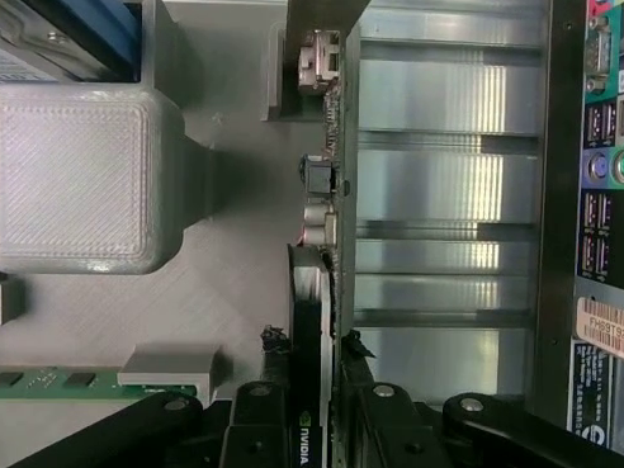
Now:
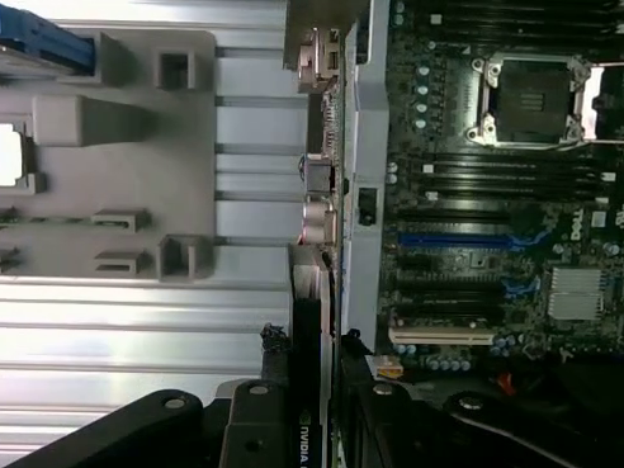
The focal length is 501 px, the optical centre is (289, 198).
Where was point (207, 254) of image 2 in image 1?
hidden
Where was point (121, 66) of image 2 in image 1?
[183, 72]
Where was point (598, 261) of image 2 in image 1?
out of view
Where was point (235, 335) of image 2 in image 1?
out of view
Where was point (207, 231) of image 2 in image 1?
hidden
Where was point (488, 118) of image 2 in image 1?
out of view
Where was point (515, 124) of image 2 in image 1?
out of view
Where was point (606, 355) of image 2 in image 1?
out of view
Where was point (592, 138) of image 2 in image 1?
out of view
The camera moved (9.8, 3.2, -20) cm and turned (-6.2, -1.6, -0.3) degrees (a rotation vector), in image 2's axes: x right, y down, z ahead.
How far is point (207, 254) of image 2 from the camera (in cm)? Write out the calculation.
Match in image 1: hidden, so can't triangulate
Depth by eye ≈ 43.1 cm
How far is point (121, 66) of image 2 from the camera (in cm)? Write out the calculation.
Match in image 1: (183, 72)
Lens distortion: small
Corrected for the turn = (183, 72) rotated by (6.2, 1.6, 0.3) degrees = (195, 13)
Disparity in x = 195 - 121 = 74 px
Pixels from centre = 195 - 289 = -94 px
Depth = (focal length * move right - pixels from centre * move ahead) / disparity = (501 * 9.8 - (-94) * (-20)) / 74 = (4909.8 - 1880) / 74 = 3029.8 / 74 = 40.9 cm
